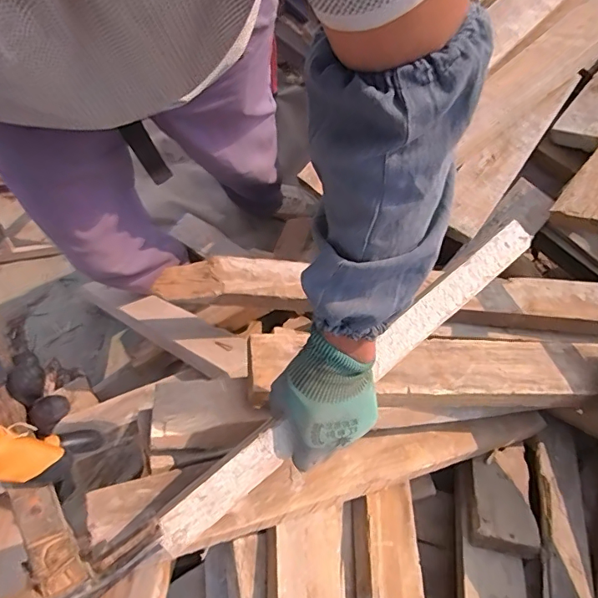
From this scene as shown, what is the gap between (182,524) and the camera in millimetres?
435

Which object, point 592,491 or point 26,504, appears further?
point 592,491

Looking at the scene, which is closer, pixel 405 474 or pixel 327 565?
pixel 327 565

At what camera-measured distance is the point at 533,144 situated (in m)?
0.779

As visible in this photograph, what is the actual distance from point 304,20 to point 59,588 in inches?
38.31

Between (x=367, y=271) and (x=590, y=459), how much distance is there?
0.605m

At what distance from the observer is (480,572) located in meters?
0.627

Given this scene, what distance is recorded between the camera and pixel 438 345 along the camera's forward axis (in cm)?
62.9

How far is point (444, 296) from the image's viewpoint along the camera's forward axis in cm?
51.2

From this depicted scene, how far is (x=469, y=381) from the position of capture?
60.0 centimetres

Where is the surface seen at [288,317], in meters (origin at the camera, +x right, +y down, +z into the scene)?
(-0.022, 0.039, 0.961)

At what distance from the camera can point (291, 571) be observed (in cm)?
53.6

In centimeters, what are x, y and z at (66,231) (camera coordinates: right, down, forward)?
(-34.6, -10.0, 69.2)

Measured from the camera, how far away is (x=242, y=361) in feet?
2.540

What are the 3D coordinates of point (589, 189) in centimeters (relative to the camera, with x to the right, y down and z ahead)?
(44.2, -16.7, 70.7)

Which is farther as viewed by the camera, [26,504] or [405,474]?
[405,474]

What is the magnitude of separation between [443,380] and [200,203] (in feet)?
2.981

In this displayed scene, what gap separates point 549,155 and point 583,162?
0.060 m

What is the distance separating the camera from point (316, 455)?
44.7cm

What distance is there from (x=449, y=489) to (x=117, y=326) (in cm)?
87.7

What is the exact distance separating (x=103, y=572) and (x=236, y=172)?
63.9 centimetres

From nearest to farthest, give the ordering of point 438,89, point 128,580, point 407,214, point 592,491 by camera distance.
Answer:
point 438,89, point 407,214, point 128,580, point 592,491

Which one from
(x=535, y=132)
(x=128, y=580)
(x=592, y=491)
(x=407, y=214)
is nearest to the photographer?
(x=407, y=214)
